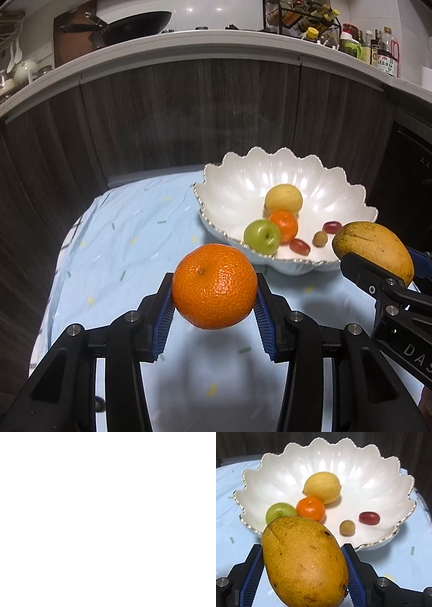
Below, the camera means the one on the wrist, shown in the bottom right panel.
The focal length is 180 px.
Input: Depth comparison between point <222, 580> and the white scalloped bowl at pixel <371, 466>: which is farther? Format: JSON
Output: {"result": "white scalloped bowl at pixel <371, 466>"}
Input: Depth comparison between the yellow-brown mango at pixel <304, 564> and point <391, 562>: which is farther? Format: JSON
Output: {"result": "point <391, 562>"}
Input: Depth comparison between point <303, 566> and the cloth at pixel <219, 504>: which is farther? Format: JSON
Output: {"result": "cloth at pixel <219, 504>"}
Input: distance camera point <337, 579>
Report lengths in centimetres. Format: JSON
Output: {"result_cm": 9.1}
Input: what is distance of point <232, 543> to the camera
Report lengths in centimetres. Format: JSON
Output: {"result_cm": 26.4}
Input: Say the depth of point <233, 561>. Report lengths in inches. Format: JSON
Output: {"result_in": 9.5}
